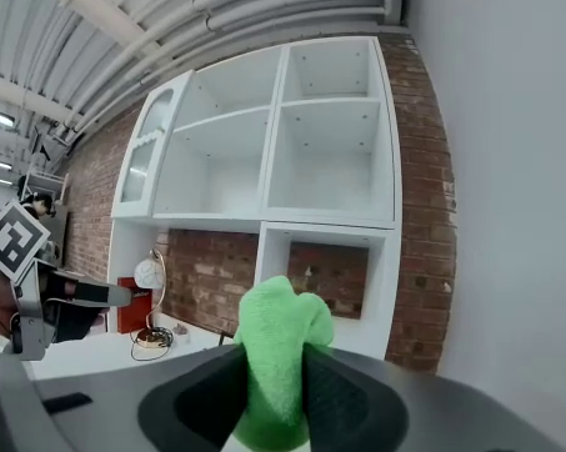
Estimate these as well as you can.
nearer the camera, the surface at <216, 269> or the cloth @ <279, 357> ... The cloth @ <279, 357>
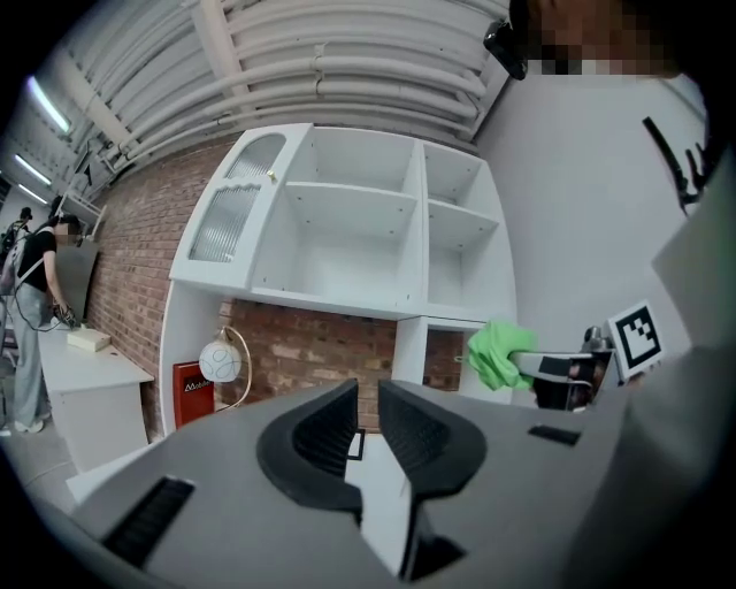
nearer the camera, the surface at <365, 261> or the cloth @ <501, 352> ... The cloth @ <501, 352>
